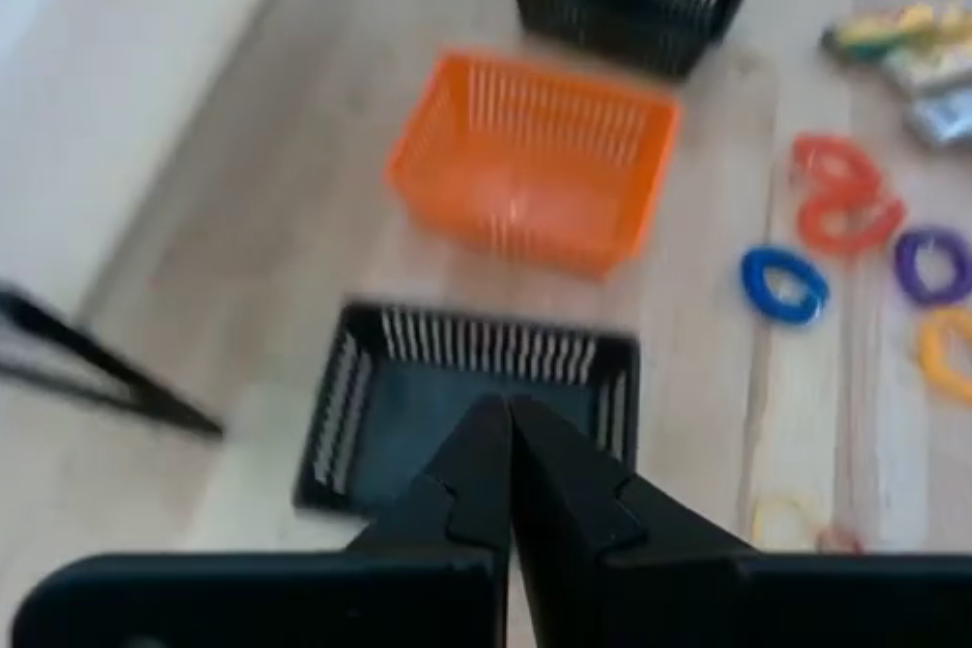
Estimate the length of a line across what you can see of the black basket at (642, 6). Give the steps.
Actual size ≈ 14.8 cm
Edges: (520, 14), (733, 14)
Size in the image = 733 - 520 = 213 px
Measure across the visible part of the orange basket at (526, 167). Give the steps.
Actual size ≈ 11.9 cm
Edges: (506, 257), (550, 70)
Size in the image = √((550 - 506)² + (257 - 70)²) = 192 px
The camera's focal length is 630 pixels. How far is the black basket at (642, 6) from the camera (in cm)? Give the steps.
Distance = focal length · actual size / size in the image = 630 · 14.8 / 213 = 43.8 cm
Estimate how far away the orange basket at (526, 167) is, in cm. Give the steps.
Distance = focal length · actual size / size in the image = 630 · 11.9 / 192 = 39.0 cm
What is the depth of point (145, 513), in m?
0.35
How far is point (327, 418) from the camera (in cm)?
31.5
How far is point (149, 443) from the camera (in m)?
0.37
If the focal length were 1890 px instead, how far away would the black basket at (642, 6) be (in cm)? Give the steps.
Distance = focal length · actual size / size in the image = 1890 · 14.8 / 213 = 131.3 cm
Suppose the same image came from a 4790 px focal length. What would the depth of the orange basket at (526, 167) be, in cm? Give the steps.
Distance = focal length · actual size / size in the image = 4790 · 11.9 / 192 = 296.9 cm
